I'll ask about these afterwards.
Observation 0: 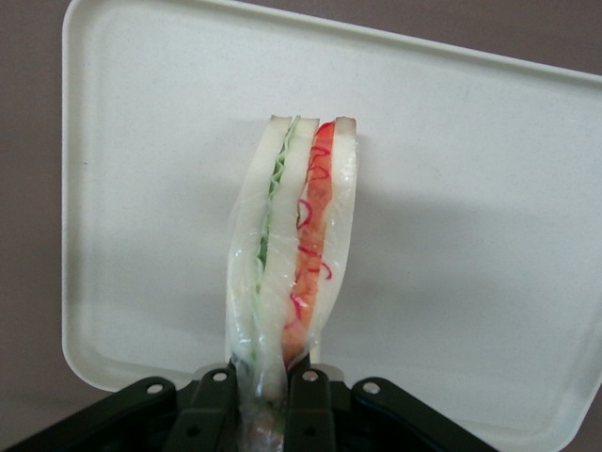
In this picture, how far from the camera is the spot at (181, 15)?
20.5 cm
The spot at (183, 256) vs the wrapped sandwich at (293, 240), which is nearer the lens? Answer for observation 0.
the wrapped sandwich at (293, 240)
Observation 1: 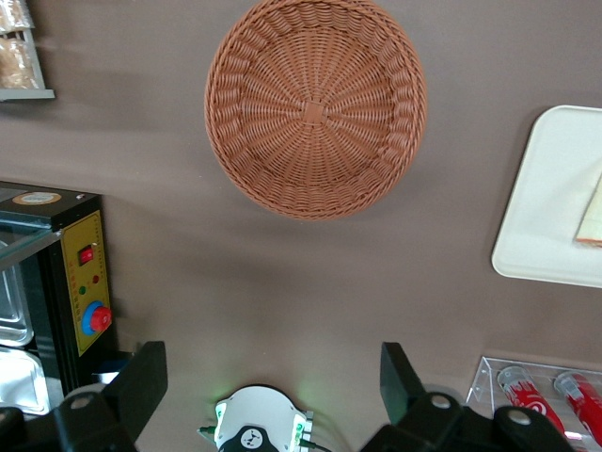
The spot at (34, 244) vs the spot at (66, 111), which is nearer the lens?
the spot at (34, 244)
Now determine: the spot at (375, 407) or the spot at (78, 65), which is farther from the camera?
the spot at (375, 407)
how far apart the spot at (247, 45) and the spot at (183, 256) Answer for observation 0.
13.8 cm
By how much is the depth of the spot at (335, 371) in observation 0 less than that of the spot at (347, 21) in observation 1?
21.0 cm
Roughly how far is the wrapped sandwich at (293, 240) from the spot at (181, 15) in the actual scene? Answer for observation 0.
15.9 cm
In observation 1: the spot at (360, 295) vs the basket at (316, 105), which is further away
the spot at (360, 295)
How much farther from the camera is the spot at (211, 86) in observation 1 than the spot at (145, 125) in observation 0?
25.5 cm
